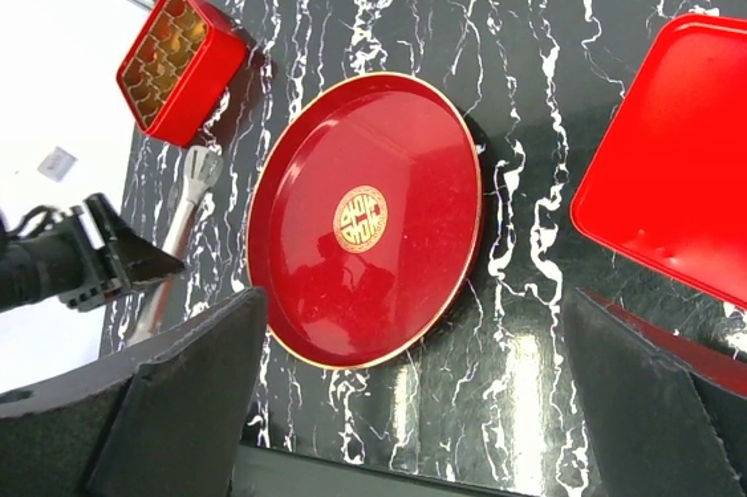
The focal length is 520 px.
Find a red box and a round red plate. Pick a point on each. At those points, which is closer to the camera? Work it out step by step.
Red box: at (171, 102), depth ≈ 70.5 cm
Round red plate: at (364, 221), depth ≈ 53.5 cm
Compare the depths: 53.5 < 70.5
Closer to the camera: round red plate
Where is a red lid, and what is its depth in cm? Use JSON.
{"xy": [709, 184], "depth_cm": 36.5}
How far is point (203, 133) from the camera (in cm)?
74.4
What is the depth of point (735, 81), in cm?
36.9
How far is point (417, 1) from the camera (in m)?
0.562
